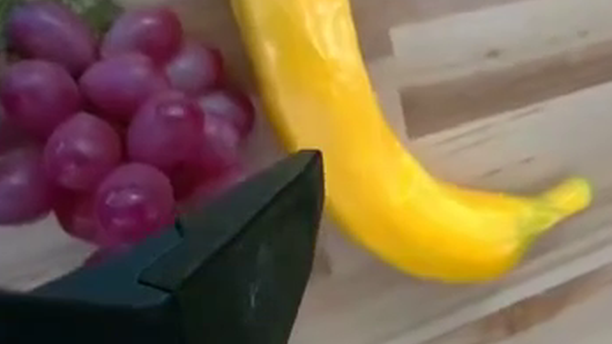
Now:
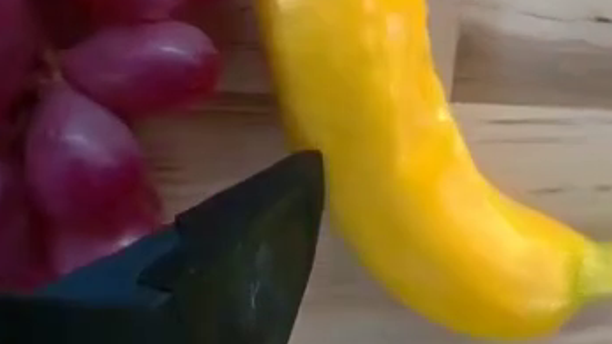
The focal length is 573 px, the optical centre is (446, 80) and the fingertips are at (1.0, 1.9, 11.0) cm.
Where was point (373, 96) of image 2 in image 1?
[355, 153]
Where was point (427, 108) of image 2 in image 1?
[393, 156]
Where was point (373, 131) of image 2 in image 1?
[361, 174]
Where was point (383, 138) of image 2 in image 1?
[370, 179]
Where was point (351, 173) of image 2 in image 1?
[350, 201]
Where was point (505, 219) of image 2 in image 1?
[463, 206]
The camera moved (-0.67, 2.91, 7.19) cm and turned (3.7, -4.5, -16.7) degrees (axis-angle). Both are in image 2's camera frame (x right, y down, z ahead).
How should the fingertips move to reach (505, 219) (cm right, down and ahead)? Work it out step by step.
Match in image 1: (463, 206)
Lens distortion: small
Without the rotation = (463, 206) rotated by (-3.7, 4.5, 16.7) degrees = (465, 251)
Parallax in x = 465 - 505 = -40 px
Pixels from centre = 465 - 446 = 19 px
Depth = (focal length * move right - pixels from centre * move ahead) / parallax = (573 * (-0.67) - 19 * 7.19) / (-40) = (-383.91 - 136.61) / (-40) = -520.52 / (-40) = 13.0 cm
Right of the camera = (x - centre x) * depth / focal length = (505 - 446) * 13.0 / 573 = 1.3 cm
Down from the camera = (y - centre y) * depth / focal length = (219 - 80) * 13.0 / 573 = 3.2 cm
Offset = (right, down, depth) - fingertips = (1.3, 3.2, 13.0) - (1.0, 1.9, 11.0) = (0.3, 1.3, 2.0) cm
If I closed now, would that point be between the fingertips? no
